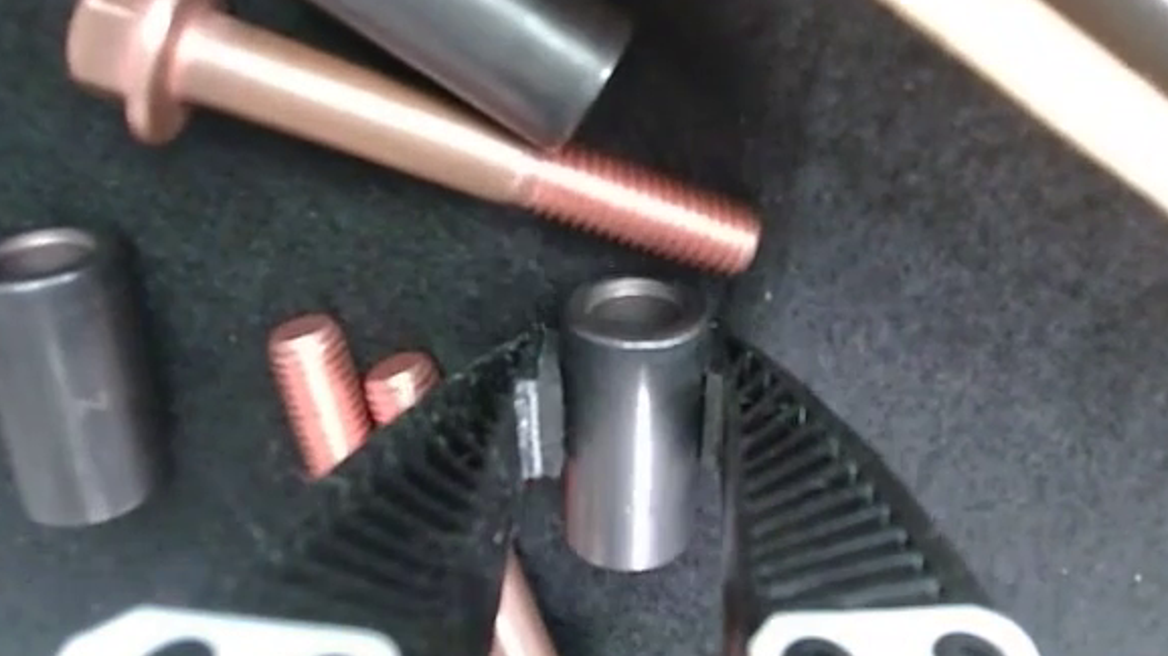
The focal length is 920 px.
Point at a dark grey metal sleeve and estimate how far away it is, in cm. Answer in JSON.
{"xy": [634, 434], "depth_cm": 11.2}
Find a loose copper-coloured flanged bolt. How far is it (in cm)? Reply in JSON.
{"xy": [407, 122], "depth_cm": 11.0}
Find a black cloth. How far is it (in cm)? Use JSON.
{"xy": [974, 353], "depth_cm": 12.8}
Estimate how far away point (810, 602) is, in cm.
8.6
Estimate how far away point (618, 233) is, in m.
0.12
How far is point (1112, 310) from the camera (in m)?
0.12
